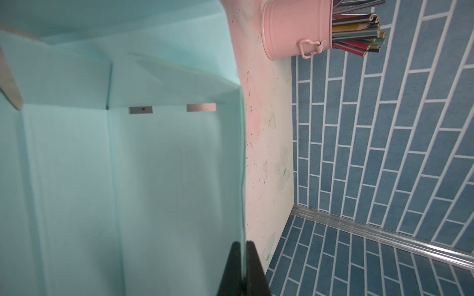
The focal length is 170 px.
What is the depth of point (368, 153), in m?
0.510
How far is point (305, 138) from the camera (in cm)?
58.9
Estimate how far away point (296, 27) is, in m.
0.283
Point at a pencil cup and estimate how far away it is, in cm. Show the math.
Location: (295, 21)
Opposite edges: (261, 29), (331, 29)
Span in the image = 331 − 261 = 70 px
Physical span ≈ 11.7 cm
Depth = focal length × physical span / span in the image = 170 × 11.7 / 70 = 28.4 cm
